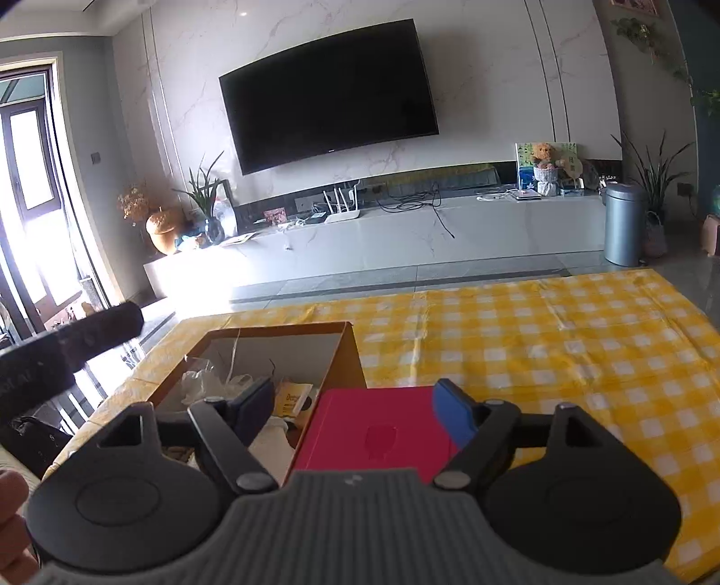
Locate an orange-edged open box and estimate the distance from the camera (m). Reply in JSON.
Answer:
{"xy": [349, 356], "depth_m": 0.383}

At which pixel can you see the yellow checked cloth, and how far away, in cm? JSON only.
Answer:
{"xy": [563, 342], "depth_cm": 43.4}

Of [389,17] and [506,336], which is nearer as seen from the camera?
[506,336]

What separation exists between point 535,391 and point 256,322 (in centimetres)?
55.7

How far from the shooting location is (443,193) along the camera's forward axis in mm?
1897

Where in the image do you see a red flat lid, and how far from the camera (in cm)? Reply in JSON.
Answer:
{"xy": [378, 432], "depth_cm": 24.1}

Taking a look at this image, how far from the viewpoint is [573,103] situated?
1.410 metres

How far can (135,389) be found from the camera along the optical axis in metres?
0.564

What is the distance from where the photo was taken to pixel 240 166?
1.937 m

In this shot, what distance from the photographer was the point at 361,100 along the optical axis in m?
1.614

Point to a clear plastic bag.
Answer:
(212,383)

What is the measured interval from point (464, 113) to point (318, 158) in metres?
0.916

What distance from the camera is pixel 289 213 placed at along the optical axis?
2.162 m

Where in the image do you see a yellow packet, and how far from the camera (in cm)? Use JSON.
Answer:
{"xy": [295, 401], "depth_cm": 39.3}

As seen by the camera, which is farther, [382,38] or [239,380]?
[382,38]

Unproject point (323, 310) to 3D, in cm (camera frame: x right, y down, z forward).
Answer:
(-6.5, 1.5, 69.9)

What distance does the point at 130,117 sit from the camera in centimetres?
197.7

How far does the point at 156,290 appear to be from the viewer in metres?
2.381

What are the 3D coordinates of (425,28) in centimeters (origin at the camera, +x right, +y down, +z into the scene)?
(40.2, -155.2, 140.8)

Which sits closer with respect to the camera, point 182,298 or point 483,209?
point 483,209

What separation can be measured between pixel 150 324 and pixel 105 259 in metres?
0.748

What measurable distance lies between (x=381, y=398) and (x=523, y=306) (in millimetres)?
395
